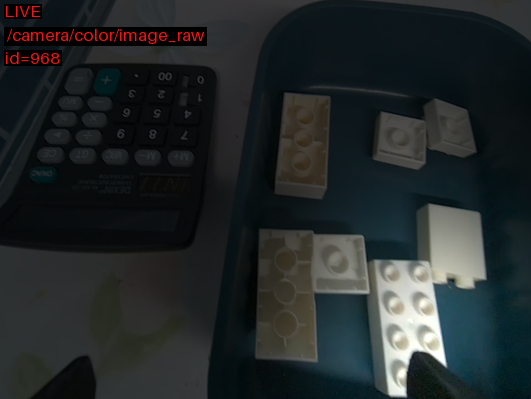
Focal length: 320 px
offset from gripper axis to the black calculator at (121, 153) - 84 millimeters left / 7 millimeters up
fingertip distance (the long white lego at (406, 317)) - 114 millimeters
